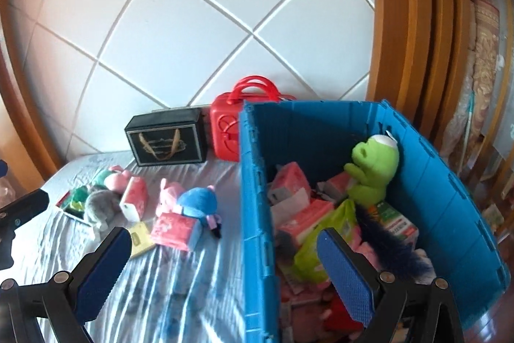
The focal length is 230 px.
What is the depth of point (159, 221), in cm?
58.6
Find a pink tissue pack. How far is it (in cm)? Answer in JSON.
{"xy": [175, 230], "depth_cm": 55.7}
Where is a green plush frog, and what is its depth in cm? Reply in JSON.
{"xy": [375, 158], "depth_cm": 41.0}
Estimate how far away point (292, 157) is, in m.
0.616
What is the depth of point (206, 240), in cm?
59.0
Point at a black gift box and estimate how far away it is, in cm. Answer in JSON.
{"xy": [169, 137], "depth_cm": 78.0}
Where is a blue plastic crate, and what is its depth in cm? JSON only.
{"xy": [316, 135], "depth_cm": 57.3}
